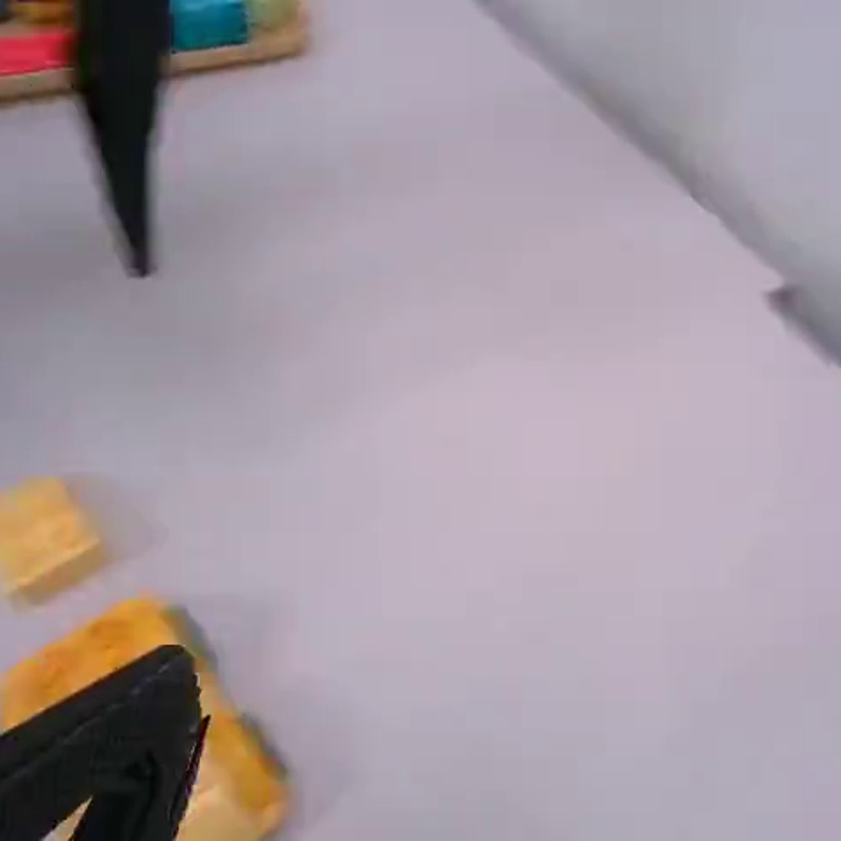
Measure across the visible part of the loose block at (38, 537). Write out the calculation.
Actual span ~ 4.4 cm
Endpoints: (8, 490), (69, 586)
Span in pixels = sqrt((69 - 8)**2 + (586 - 490)**2) = 114 px
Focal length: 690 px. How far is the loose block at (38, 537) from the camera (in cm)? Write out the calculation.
Distance from the camera = focal length * actual span / span in pixels = 690 * 4.4 / 114 = 26.6 cm
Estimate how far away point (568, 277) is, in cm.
41.6
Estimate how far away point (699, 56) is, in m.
0.467
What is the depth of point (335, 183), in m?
0.416
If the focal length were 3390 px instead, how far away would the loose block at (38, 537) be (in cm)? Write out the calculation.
Distance from the camera = focal length * actual span / span in pixels = 3390 * 4.4 / 114 = 130.8 cm
